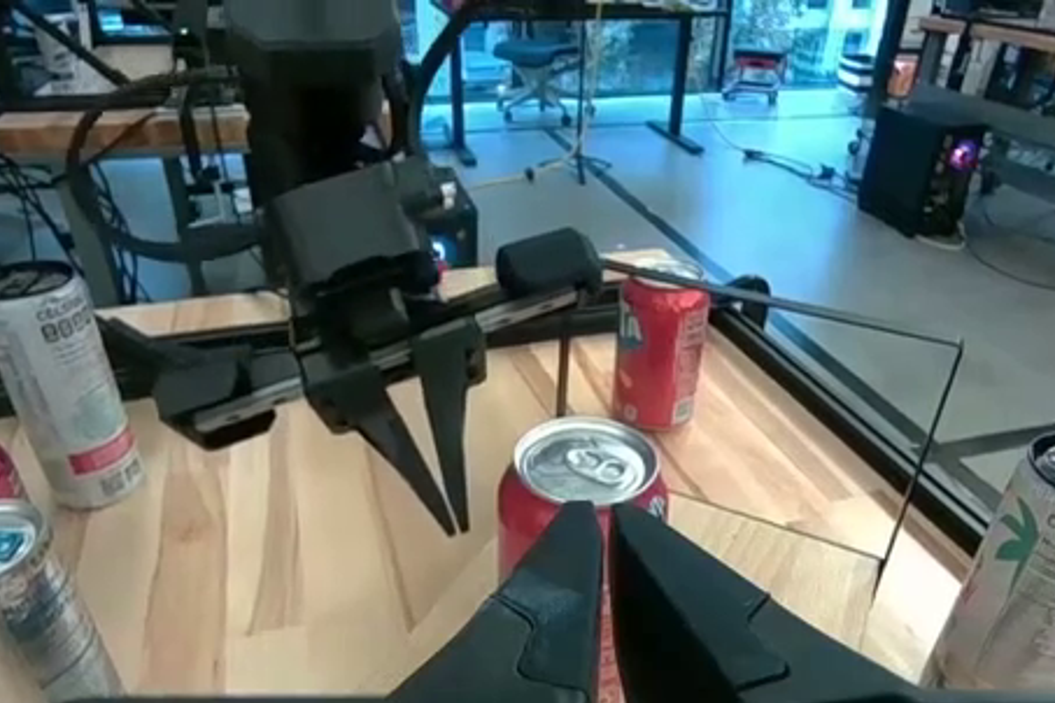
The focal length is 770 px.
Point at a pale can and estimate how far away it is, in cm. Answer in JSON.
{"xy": [29, 299], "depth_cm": 42.4}
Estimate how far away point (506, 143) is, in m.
4.551
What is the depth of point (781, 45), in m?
5.015
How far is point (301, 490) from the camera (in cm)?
53.0
